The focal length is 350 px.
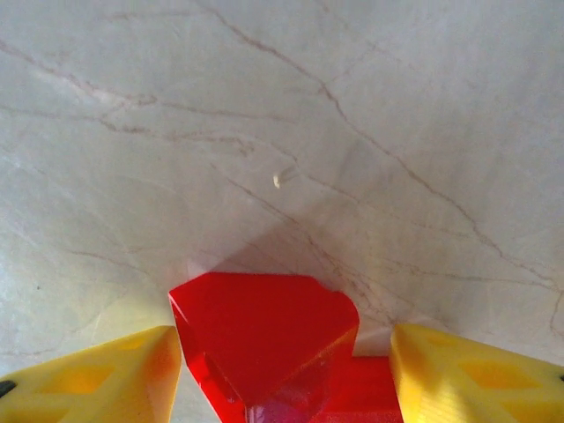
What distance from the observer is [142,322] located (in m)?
0.09

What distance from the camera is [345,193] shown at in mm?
67

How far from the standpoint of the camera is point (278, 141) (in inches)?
2.40

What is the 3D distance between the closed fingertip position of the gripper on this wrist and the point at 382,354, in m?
0.03

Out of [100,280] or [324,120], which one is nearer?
[324,120]

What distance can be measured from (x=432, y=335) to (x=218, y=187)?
60 millimetres

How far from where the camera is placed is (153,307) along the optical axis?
0.294 ft

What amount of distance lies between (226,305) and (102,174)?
0.118 ft

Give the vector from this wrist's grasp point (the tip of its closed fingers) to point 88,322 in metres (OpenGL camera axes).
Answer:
(-0.054, 0.005, -0.002)

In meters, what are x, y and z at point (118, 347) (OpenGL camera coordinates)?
(-0.036, -0.030, -0.077)

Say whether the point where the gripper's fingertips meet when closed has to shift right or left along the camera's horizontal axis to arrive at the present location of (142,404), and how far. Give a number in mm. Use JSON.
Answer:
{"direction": "left", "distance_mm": 29}

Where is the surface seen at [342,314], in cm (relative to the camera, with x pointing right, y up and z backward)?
(1.4, -2.1, -7.3)

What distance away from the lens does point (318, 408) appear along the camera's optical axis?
0.08 m

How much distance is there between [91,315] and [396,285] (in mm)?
80

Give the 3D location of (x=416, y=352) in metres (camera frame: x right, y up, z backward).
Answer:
(0.031, -0.031, -0.076)

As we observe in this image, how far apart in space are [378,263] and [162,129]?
0.175 feet

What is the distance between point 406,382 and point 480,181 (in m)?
0.05

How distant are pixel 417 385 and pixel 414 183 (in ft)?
0.15

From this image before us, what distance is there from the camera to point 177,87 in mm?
56

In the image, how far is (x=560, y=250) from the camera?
75 mm

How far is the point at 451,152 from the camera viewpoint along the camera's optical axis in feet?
0.20

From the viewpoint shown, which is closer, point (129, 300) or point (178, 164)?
point (178, 164)

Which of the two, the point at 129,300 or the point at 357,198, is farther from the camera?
the point at 129,300

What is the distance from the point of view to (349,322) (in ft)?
0.23
